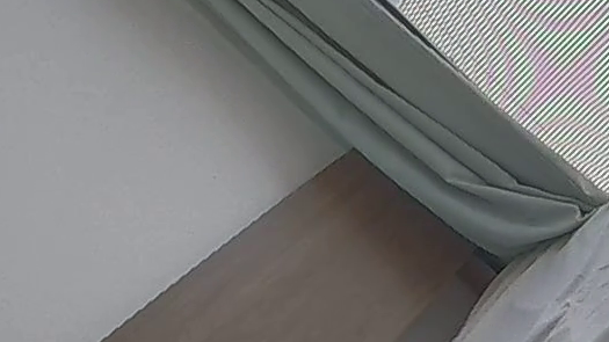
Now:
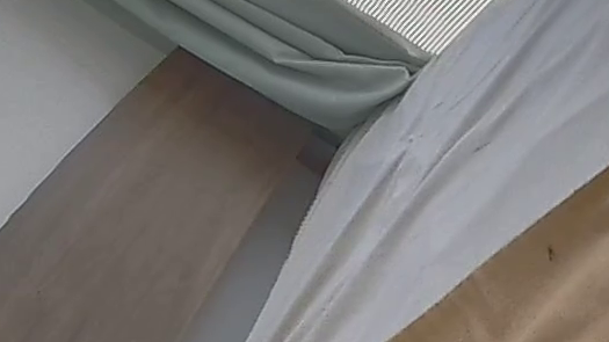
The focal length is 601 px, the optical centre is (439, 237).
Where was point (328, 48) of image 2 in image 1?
[502, 174]
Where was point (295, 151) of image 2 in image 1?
[456, 267]
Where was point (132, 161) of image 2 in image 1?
[293, 255]
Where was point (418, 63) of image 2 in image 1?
[592, 203]
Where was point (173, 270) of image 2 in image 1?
out of view
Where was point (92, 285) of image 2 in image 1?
out of view
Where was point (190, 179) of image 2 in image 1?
[346, 282]
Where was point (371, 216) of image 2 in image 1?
out of view
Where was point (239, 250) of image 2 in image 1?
out of view
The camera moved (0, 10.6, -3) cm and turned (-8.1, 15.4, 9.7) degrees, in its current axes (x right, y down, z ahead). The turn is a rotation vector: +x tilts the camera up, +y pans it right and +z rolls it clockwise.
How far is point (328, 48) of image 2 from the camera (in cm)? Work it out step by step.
In image 1: (502, 174)
Lens distortion: too large to triangulate
Depth ≈ 126.1 cm
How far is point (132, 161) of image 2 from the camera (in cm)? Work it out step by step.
In image 1: (293, 255)
Lens distortion: too large to triangulate
Depth ≈ 114.7 cm
